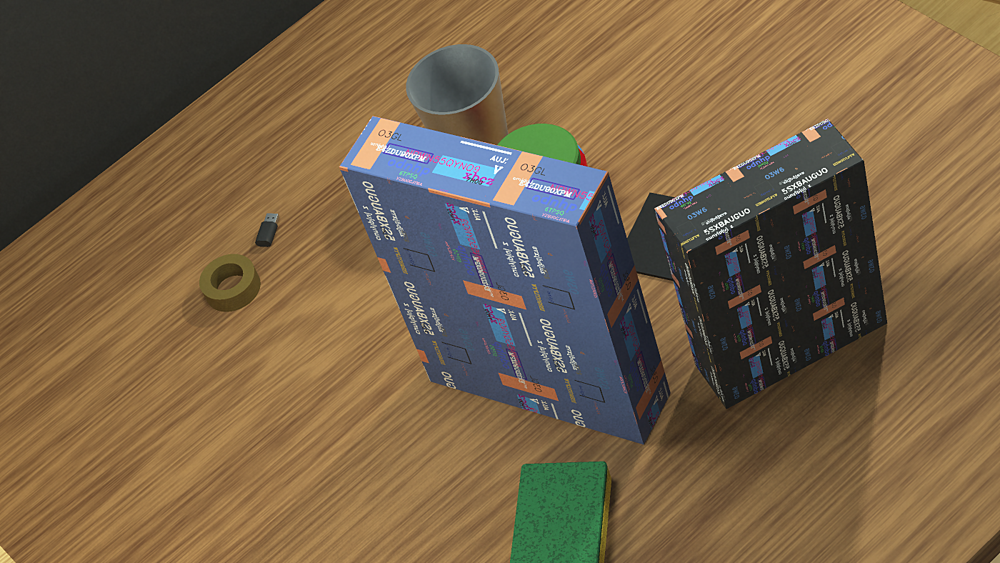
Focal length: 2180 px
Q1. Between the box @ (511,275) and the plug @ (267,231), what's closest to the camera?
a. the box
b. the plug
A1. a

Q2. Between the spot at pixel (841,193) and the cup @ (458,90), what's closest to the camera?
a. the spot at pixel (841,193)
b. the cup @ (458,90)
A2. a

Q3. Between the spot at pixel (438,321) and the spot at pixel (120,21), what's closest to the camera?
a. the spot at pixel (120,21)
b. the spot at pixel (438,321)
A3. b

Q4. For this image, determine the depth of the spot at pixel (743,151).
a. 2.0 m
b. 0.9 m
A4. a

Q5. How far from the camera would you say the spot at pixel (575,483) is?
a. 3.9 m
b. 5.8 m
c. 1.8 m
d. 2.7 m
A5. c

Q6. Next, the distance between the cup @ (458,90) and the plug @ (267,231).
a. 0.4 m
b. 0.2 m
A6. b

